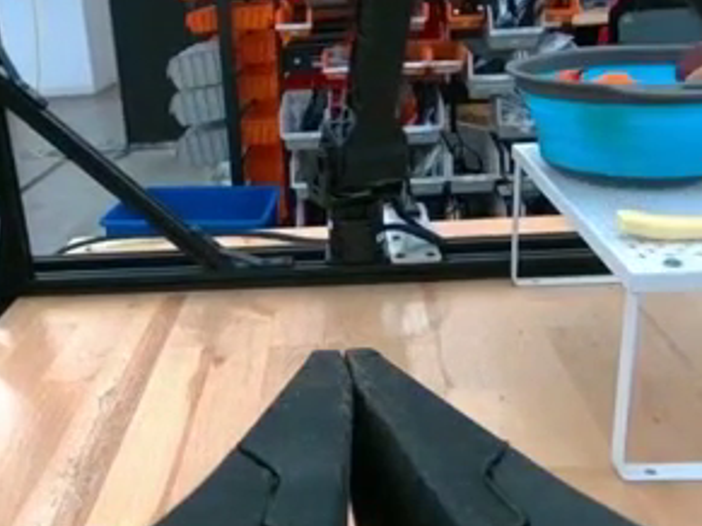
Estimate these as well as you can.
[request] How far into the scene is the point at (39,8), counting from the camera? Roughly is fine. Write numbers in words.
[reply] Four hundred seventy-five centimetres
[request] The point at (39,8) is how far from the point at (433,39)? Roughly is fine. Write numbers in words.
[reply] Three hundred forty-one centimetres
[request] In three-dimensional space, how far apart are the point at (329,399) and the point at (47,261)? Roughly is fine. Write numbers in words.
[reply] Eighty-two centimetres
[request] nearer the camera? the point at (433,39) or the point at (329,399)
[reply] The point at (329,399)
[request] How distant is the point at (618,160) from the point at (131,78)? Roughly is fine. Write numbers in words.
[reply] Four hundred three centimetres
[request] Report the depth value at the point at (131,78). Roughly is fine. Write numbers in words.
[reply] Four hundred twenty-two centimetres
[request] Hey, which is nearer the camera, the point at (618,160) or the point at (47,261)?
[reply] The point at (618,160)
